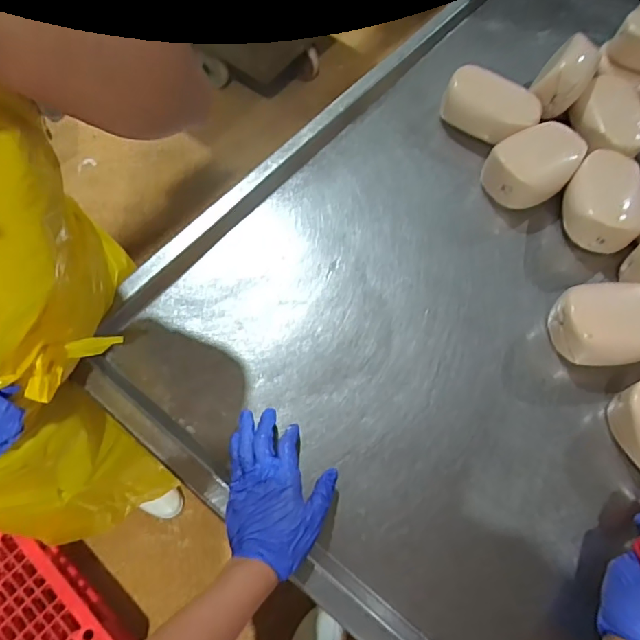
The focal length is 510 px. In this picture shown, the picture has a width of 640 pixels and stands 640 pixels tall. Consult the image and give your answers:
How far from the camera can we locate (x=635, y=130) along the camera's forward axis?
756 mm

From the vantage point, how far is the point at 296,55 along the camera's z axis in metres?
1.669

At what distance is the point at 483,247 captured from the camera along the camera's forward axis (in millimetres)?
717

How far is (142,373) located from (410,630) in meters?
0.401

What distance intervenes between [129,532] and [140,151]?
1.203 m

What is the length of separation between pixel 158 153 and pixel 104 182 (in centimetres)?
20.8

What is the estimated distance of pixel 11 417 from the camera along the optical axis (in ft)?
1.507

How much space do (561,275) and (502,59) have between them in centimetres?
48.1

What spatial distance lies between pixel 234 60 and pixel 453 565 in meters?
1.595

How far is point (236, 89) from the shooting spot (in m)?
1.835

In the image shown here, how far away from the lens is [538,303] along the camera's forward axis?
0.666 m

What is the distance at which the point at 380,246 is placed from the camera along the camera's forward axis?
0.709 m

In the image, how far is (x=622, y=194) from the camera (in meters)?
0.720

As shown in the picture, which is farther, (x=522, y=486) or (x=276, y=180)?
(x=276, y=180)

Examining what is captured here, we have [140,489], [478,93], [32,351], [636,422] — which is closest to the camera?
[32,351]

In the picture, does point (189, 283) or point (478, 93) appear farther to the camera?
point (478, 93)

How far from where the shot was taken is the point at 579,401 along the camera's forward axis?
619 mm

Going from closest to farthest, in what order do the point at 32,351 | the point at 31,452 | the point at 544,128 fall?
the point at 32,351, the point at 31,452, the point at 544,128

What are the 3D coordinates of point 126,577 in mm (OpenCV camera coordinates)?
(-449, 596, 1170)

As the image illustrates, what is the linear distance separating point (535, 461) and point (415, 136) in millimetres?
515

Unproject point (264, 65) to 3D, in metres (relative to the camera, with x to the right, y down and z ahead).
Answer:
(-0.179, -0.812, 1.614)

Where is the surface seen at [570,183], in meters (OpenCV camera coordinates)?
(0.356, -0.193, 0.718)

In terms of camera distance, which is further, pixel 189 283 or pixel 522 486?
pixel 189 283
